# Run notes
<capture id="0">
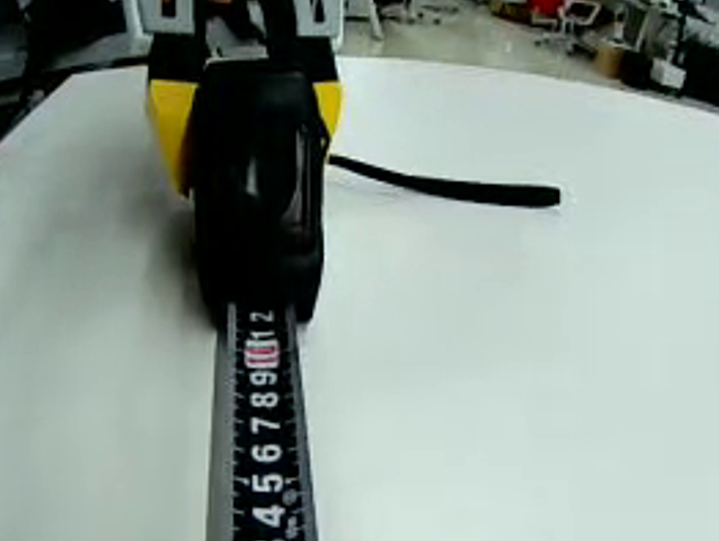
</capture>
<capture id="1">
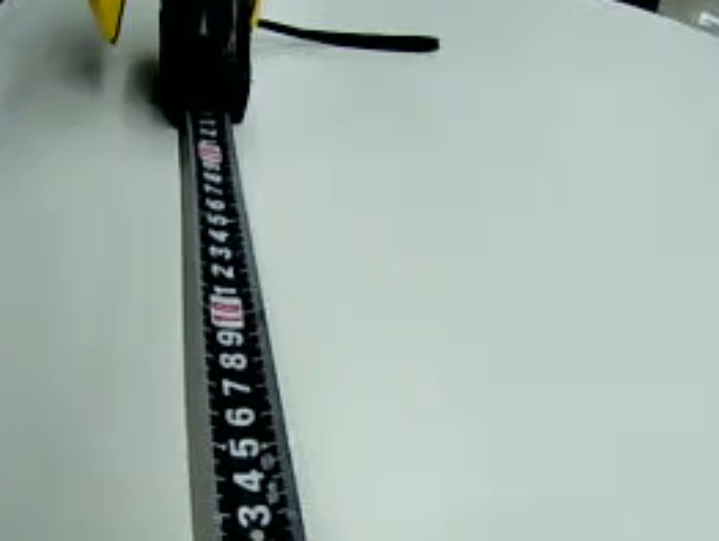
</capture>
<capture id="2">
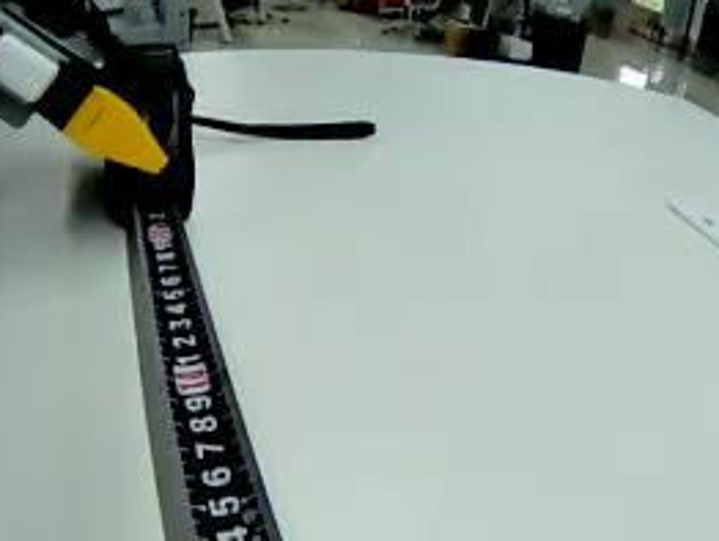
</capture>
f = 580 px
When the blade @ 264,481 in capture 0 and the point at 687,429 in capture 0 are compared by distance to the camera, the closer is the blade @ 264,481 in capture 0.
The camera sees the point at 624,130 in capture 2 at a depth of 0.605 metres.
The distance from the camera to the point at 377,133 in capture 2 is 0.441 metres.
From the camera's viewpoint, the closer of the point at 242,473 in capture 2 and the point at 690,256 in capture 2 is the point at 242,473 in capture 2.
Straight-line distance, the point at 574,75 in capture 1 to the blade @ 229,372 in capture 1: 0.387 metres.
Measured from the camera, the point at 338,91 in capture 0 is 0.256 metres away.
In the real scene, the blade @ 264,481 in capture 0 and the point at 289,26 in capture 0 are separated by 0.198 metres, point to point.
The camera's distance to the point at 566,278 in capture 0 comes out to 0.260 metres.
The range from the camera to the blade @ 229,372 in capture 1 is 0.165 metres.
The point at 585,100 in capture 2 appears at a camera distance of 0.696 metres.
